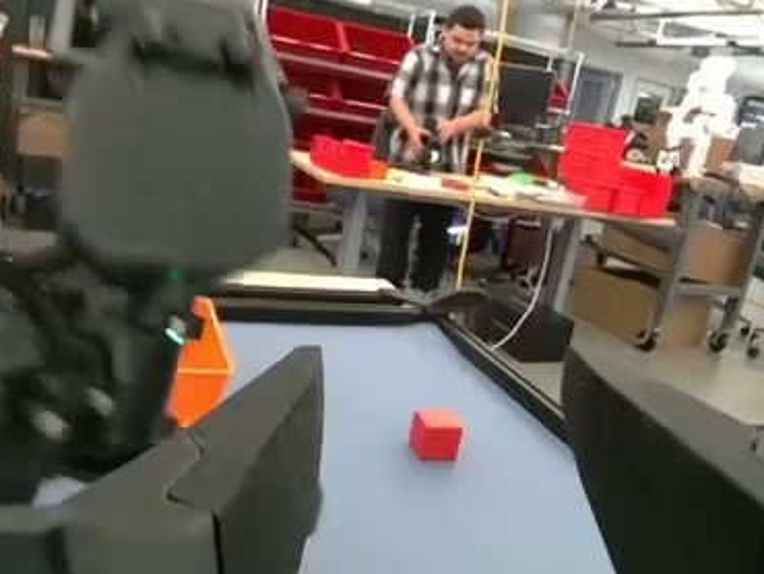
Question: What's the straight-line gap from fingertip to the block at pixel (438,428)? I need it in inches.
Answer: 16.0 in

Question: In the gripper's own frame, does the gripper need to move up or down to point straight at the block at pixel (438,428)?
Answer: down

